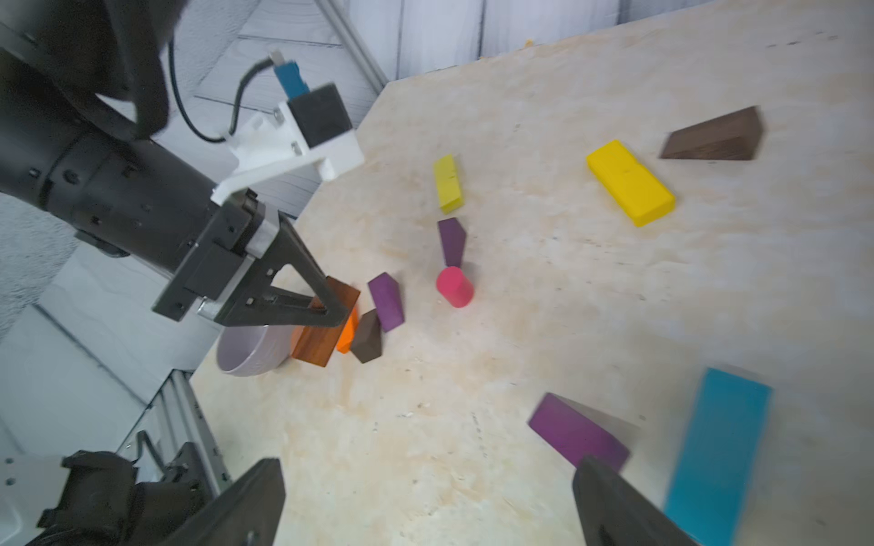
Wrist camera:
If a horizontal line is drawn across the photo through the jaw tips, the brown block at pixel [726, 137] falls above it.
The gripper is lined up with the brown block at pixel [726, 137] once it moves 9 inches right and 3 inches up.
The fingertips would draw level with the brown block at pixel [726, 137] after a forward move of 8 inches.
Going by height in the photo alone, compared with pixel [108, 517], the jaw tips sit higher.
